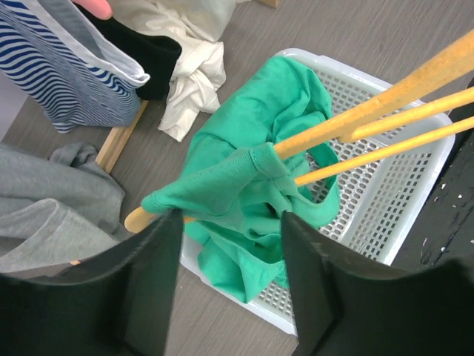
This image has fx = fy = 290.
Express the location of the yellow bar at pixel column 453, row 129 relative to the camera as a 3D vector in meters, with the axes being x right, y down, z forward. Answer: (0.129, -0.030, 0.171)
